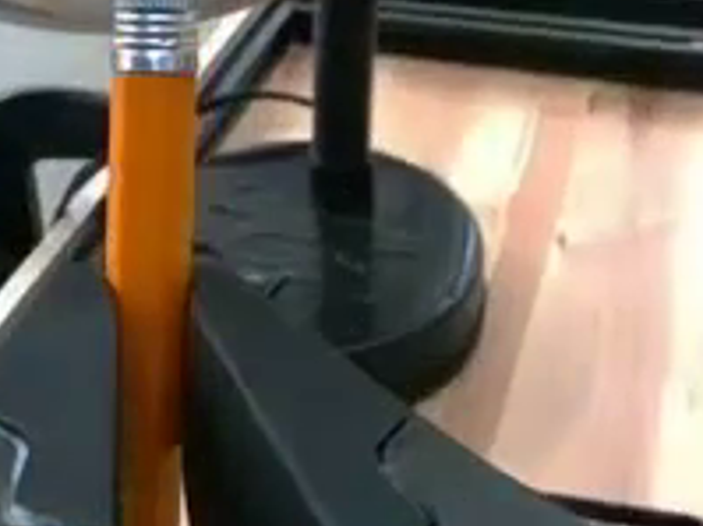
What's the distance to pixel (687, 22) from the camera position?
~22.6 inches
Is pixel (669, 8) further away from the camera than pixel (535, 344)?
Yes
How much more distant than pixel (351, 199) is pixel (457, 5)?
~6.7 inches
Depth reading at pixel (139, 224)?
~3.7 inches
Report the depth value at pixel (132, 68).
~3.6 inches
